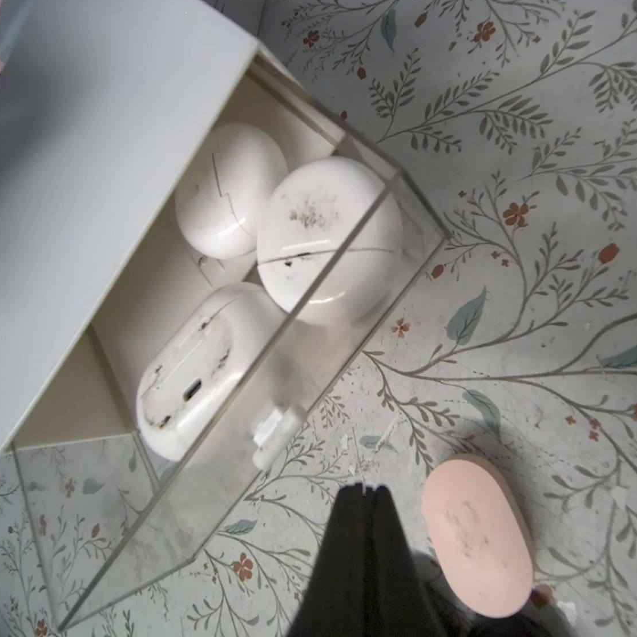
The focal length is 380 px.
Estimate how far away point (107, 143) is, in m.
0.135
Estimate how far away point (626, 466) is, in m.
0.170
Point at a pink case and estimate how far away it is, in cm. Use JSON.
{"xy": [478, 533], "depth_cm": 16.8}
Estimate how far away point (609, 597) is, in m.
0.165
